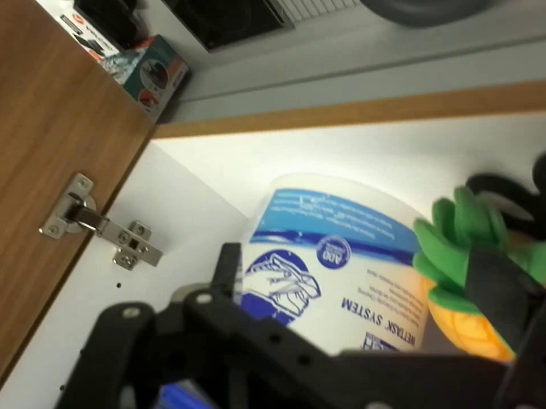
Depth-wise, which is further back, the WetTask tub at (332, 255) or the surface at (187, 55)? the surface at (187, 55)
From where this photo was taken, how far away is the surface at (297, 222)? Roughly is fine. 30 cm
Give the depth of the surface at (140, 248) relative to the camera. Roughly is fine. 39 cm
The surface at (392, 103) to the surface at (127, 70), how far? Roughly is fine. 107 cm
